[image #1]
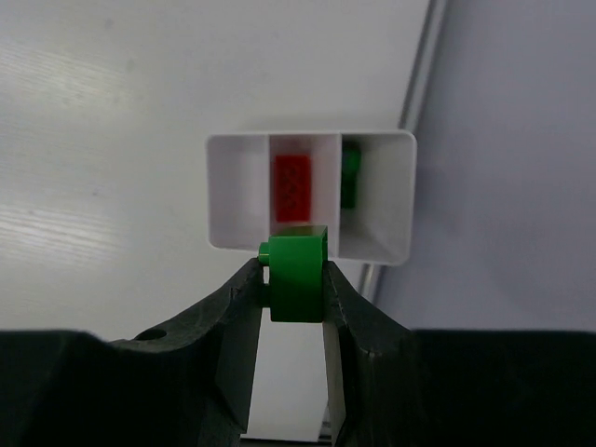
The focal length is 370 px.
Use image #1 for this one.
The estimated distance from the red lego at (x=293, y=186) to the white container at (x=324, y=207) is 56 mm.
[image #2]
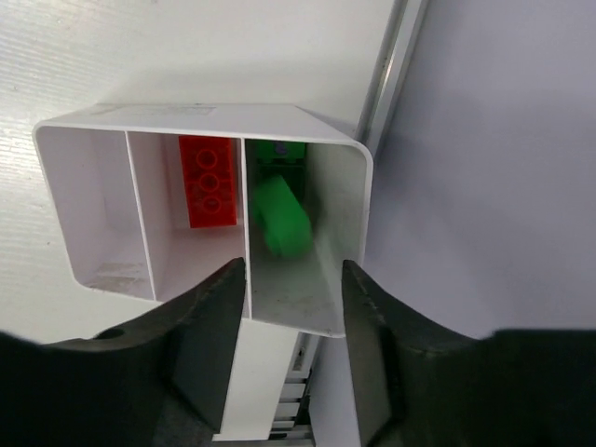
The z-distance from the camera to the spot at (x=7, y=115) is 225 mm.
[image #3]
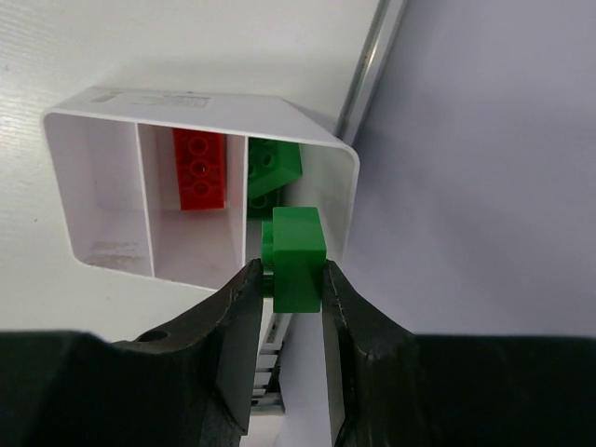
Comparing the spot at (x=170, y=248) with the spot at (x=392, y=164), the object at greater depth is the spot at (x=392, y=164).
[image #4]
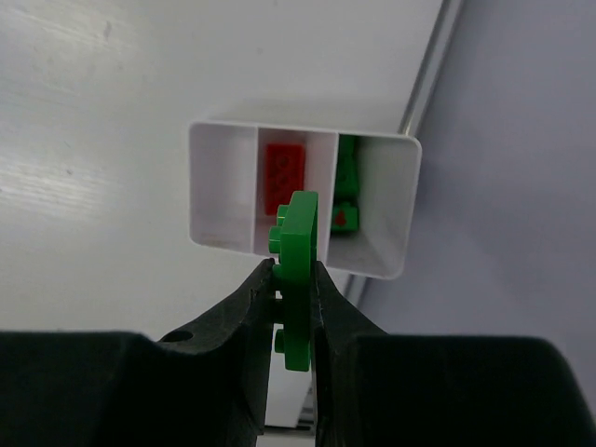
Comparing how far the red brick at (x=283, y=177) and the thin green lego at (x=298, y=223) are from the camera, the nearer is the thin green lego.
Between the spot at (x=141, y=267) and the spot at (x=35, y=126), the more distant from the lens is the spot at (x=141, y=267).
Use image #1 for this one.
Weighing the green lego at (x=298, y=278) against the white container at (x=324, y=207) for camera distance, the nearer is the green lego.
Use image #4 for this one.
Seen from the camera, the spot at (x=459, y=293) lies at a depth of 317 mm.
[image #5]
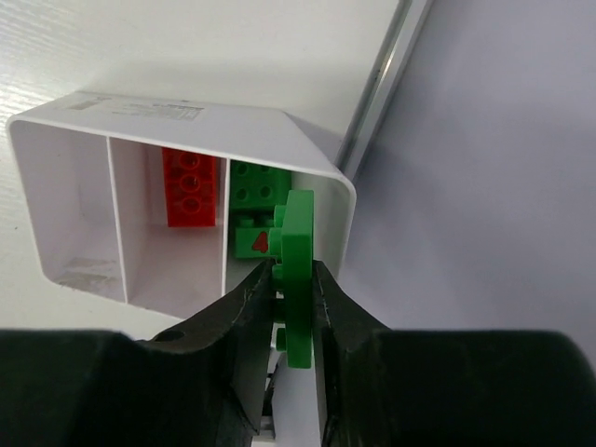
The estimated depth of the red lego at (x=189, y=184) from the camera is 243 mm.
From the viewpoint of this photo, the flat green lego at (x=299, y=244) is 123 mm away.
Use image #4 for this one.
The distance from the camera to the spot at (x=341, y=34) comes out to 322 mm.
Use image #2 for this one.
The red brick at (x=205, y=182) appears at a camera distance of 244 mm.
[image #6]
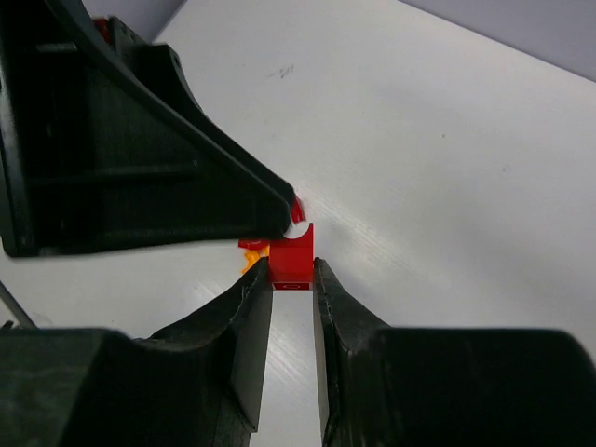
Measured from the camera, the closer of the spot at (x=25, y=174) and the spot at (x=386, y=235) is the spot at (x=25, y=174).
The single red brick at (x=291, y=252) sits 135 mm from the camera.
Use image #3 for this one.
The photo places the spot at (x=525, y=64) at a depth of 191 mm.
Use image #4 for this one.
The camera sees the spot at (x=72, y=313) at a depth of 350 mm.
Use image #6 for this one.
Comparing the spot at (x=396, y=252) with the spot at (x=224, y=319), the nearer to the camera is the spot at (x=224, y=319).
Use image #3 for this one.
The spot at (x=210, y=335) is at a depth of 72 mm.
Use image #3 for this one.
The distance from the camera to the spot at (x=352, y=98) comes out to 296 mm.
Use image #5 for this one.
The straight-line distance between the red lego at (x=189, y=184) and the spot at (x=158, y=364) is 209 mm.
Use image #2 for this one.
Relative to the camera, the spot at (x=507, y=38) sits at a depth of 196 mm.
